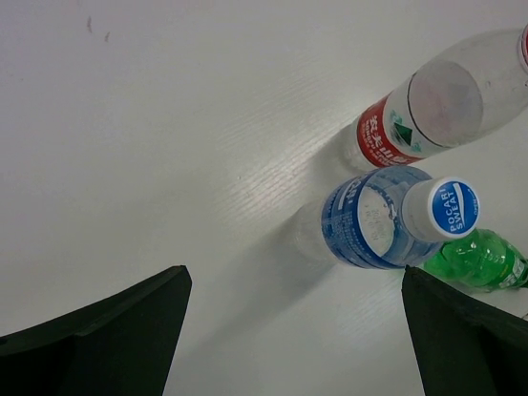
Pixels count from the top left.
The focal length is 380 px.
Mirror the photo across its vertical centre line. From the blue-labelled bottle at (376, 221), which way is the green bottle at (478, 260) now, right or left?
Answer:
left
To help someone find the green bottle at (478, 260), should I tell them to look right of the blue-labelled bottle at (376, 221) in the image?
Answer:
yes
